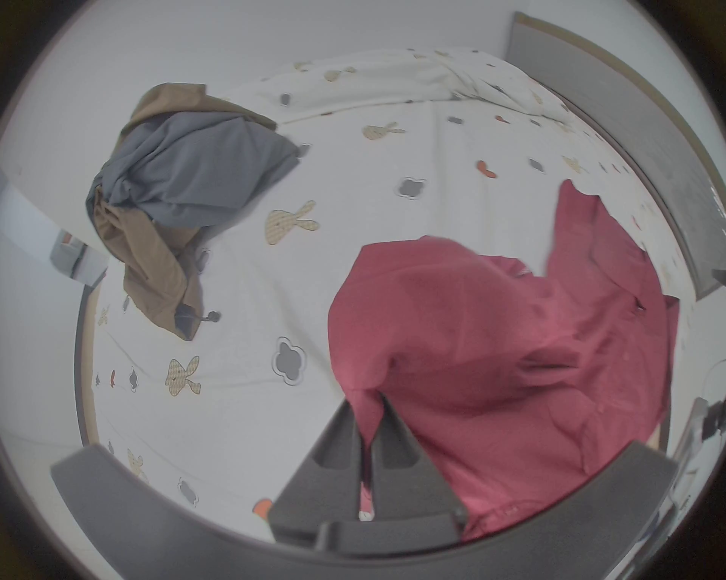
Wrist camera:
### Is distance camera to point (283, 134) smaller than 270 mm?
no

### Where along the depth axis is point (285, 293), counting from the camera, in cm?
21.8 cm

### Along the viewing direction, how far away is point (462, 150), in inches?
10.9 in

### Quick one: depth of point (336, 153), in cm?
30.3 cm

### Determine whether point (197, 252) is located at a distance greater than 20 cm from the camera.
yes

